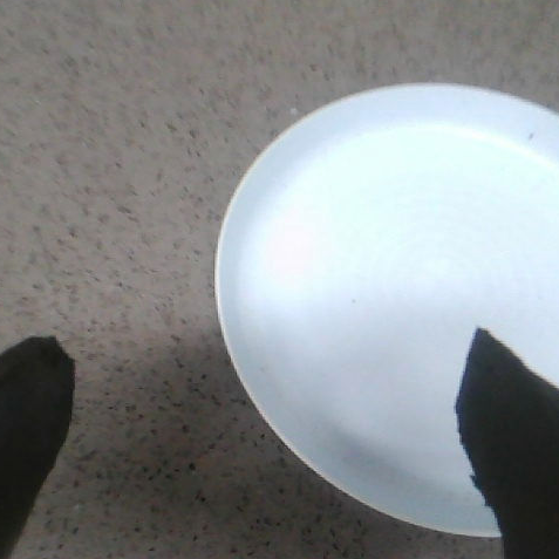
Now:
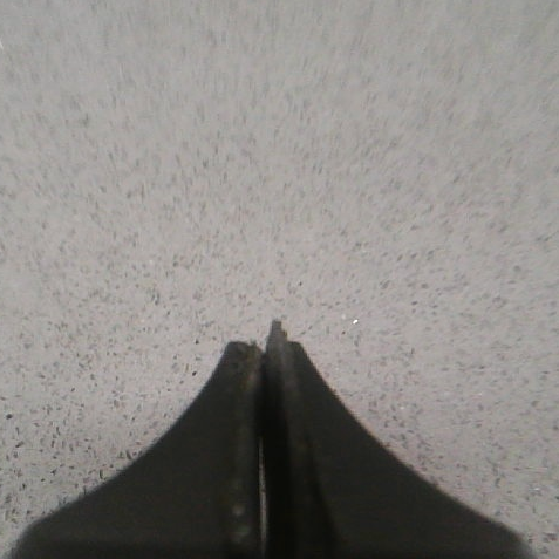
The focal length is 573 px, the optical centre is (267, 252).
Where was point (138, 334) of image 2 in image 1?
hidden
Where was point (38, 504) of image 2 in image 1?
out of view
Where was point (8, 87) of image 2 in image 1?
out of view
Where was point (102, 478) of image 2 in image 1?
out of view
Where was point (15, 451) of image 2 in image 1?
out of view
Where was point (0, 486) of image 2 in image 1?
out of view
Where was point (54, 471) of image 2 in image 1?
out of view
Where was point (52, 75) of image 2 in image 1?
out of view
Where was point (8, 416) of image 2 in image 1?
out of view
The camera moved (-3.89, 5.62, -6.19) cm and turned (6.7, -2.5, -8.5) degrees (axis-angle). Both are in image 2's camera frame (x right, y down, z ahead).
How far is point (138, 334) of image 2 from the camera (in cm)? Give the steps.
In image 1: hidden, so can't triangulate
Depth by eye: about 26.0 cm
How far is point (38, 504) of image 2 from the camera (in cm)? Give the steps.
In image 1: out of view, so can't triangulate
Depth by eye: about 22.2 cm
